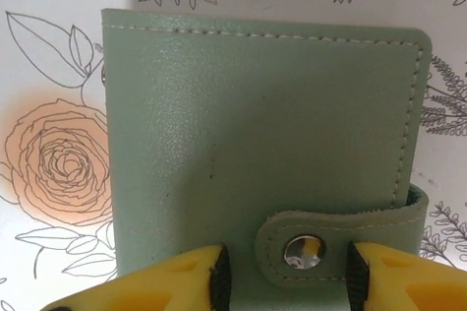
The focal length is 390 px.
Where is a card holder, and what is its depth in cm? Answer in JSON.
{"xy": [262, 125], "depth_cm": 8.5}
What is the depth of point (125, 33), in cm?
8.3
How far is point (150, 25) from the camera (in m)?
0.082
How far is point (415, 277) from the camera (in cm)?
7.2
